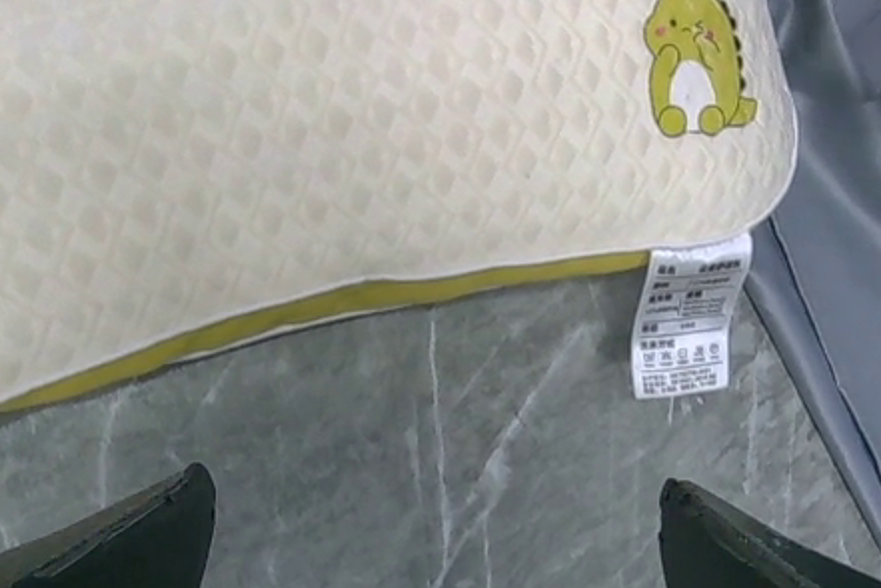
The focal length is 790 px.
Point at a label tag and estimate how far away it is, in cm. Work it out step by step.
Location: (692, 285)
Edge pixels: (673, 396), (701, 247)
Size in the image = √((701 − 673)² + (396 − 247)²) = 152 px
Real size ≈ 6.8 cm
Distance from the camera = focal length × real size ÷ size in the image = 790 × 6.8 ÷ 152 = 35.3 cm
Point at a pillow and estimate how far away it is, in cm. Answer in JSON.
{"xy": [140, 145], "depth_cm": 24.4}
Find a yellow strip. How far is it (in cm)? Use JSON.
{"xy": [384, 295], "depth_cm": 30.7}
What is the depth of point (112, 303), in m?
0.25
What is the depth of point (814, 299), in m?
0.44
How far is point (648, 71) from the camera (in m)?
0.29
